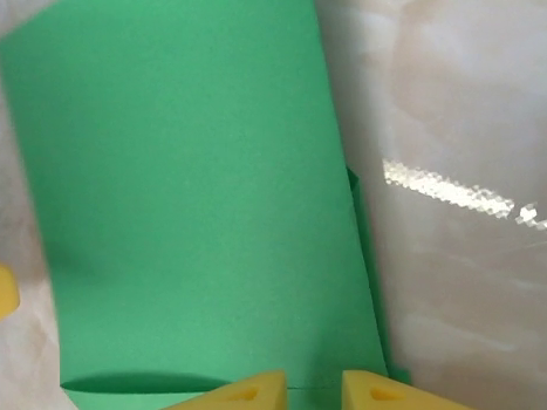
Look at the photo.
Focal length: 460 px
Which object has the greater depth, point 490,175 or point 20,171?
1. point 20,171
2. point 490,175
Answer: 1
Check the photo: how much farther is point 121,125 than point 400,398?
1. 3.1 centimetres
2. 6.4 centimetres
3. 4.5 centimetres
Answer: 3
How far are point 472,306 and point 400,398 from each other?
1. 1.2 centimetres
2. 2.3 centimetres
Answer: 2
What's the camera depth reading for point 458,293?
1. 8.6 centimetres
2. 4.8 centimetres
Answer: 1
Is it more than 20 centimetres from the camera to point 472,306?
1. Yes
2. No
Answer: 2
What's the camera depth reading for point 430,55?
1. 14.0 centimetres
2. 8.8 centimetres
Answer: 2
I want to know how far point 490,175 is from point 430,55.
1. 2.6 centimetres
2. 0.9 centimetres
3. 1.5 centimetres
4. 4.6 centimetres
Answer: 1
